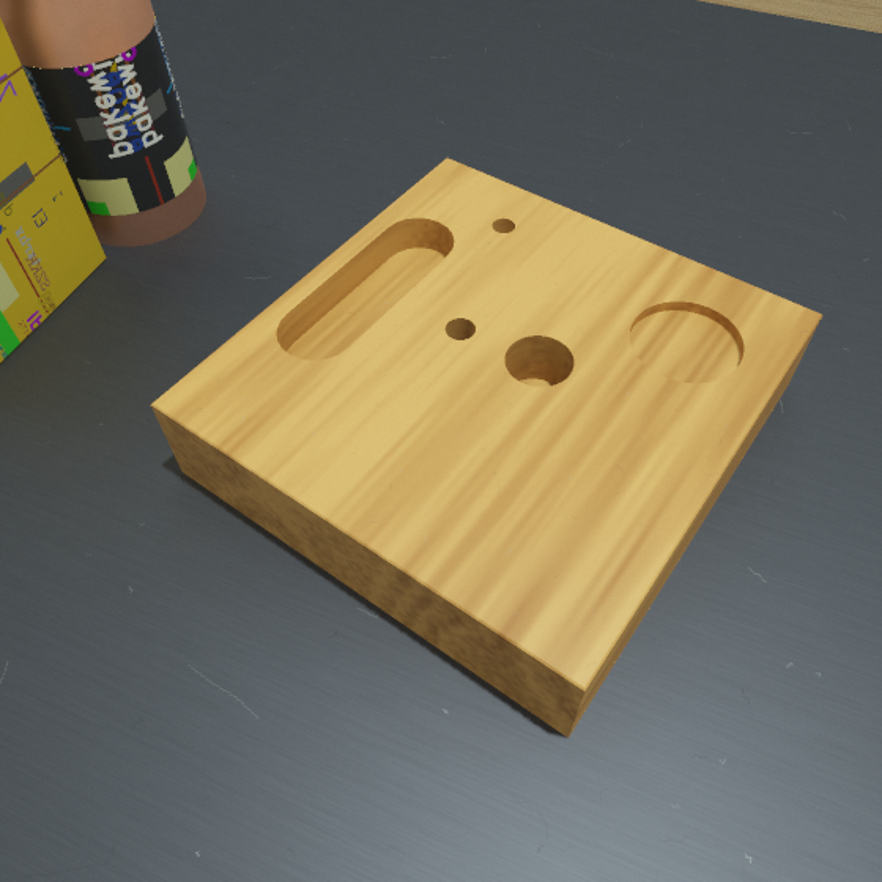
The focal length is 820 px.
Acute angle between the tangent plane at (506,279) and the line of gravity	90 degrees
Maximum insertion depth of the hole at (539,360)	1.9 cm
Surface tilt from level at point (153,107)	90 degrees
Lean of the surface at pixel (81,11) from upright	29 degrees
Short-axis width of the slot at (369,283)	2.4 cm
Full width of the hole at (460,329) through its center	0.9 cm
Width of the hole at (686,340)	3.3 cm
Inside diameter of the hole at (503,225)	0.8 cm
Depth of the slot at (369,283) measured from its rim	1.3 cm
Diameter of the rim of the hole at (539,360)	2.0 cm
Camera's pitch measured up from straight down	37 degrees
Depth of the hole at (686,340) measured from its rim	0.4 cm
